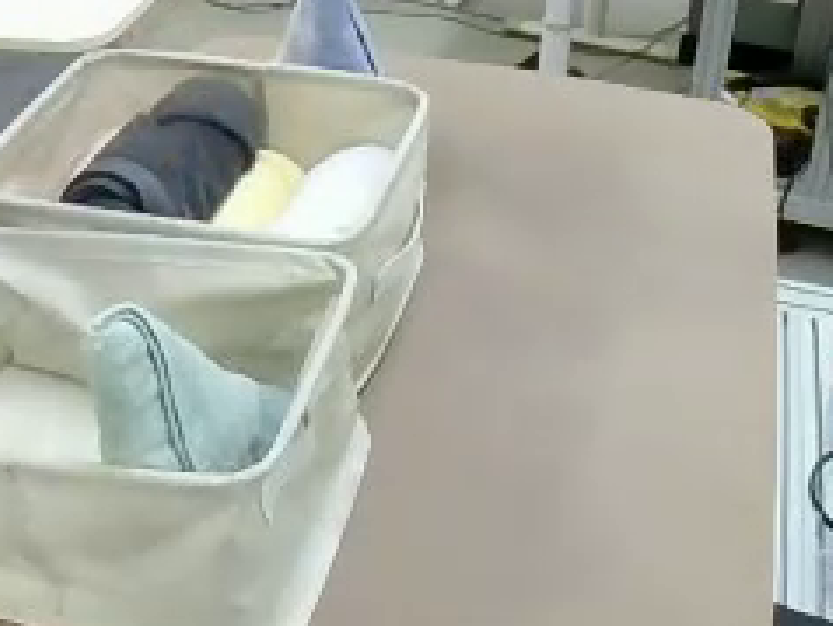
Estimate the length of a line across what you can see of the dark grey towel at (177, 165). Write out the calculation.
True size ≈ 8.3 cm
Edges: (134, 122), (218, 206)
Apparent size = sqrt((218 - 134)^2 + (206 - 122)^2) = 119 px
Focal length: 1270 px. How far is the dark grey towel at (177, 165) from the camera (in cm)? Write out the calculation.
Distance from the camera = focal length * true size / apparent size = 1270 * 8.3 / 119 = 88.6 cm
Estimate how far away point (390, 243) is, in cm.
83.6
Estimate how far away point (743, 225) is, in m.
1.021
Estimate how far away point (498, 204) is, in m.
1.032
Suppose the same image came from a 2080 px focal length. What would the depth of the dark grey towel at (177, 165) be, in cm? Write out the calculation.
Distance from the camera = focal length * true size / apparent size = 2080 * 8.3 / 119 = 145.1 cm
